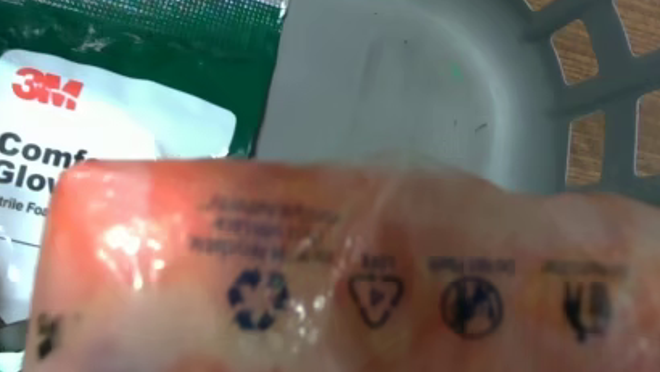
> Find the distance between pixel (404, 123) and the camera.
6.3 inches
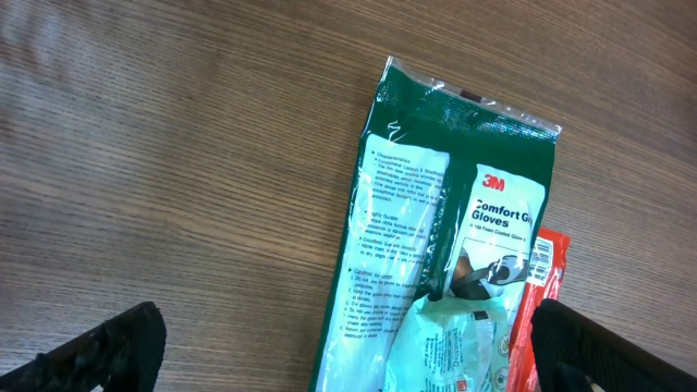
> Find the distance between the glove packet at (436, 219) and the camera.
8.3 inches
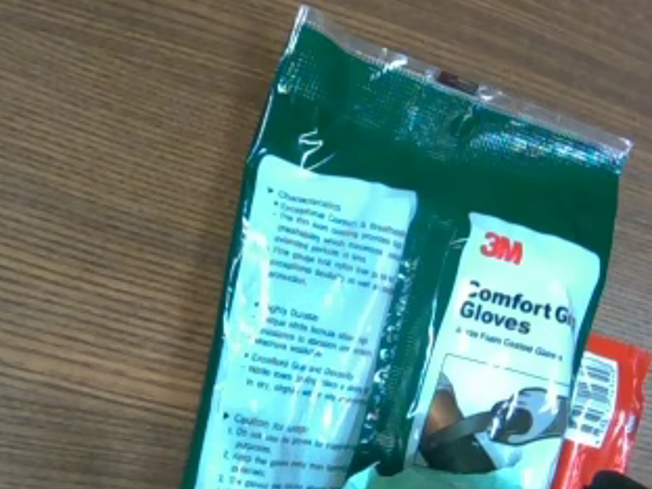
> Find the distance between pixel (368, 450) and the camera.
8.3 inches
